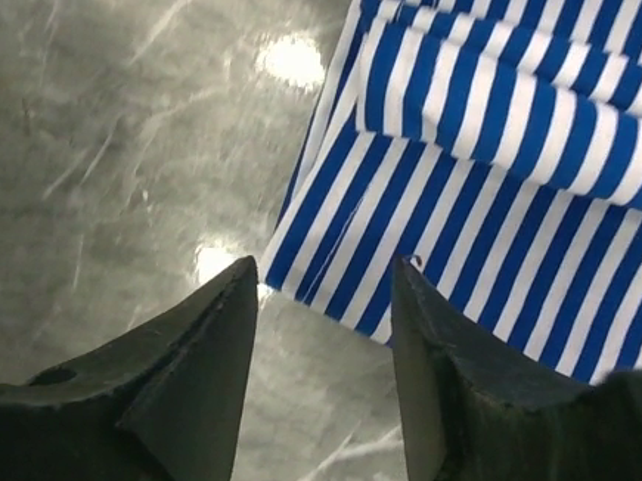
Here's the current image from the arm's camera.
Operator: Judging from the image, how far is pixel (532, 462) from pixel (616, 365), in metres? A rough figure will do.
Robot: 0.13
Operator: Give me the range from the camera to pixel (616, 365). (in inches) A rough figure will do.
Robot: 6
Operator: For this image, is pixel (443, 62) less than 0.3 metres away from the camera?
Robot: yes
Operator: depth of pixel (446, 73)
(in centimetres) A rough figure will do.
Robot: 13
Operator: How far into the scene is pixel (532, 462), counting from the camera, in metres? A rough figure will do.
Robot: 0.05
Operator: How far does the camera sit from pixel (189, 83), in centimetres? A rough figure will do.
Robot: 19
